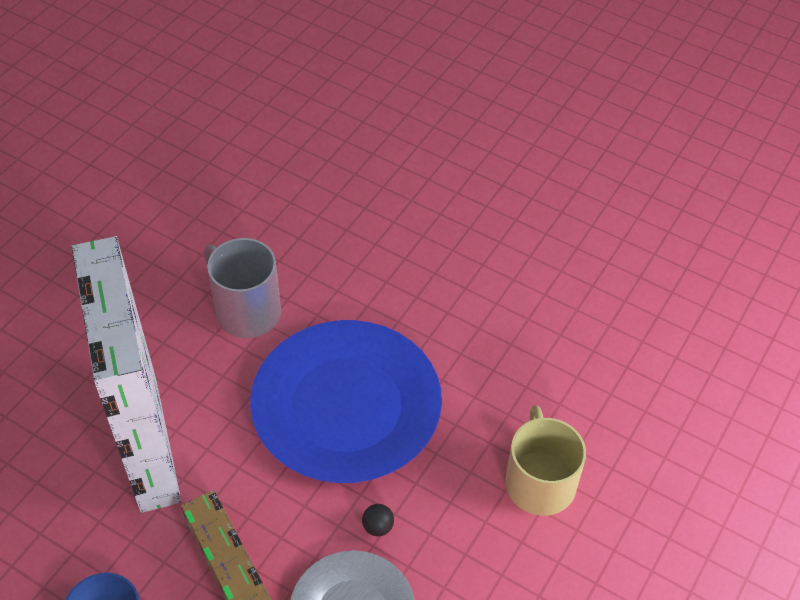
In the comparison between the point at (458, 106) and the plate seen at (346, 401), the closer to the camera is the plate seen at (346, 401).
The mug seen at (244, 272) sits one hundred sixty-six centimetres from the camera.
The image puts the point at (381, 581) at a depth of one hundred forty-two centimetres.
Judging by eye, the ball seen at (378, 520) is one hundred forty-three centimetres from the camera.
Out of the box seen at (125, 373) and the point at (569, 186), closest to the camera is the box seen at (125, 373).
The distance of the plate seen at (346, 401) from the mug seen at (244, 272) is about twenty-four centimetres.
